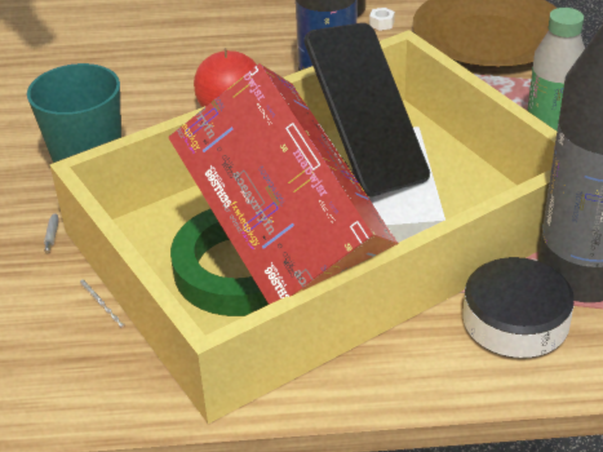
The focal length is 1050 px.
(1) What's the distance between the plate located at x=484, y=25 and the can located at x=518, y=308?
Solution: Approx. 483 millimeters
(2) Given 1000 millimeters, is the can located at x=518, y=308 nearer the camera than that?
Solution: Yes
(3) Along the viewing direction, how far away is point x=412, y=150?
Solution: Approx. 914 millimeters
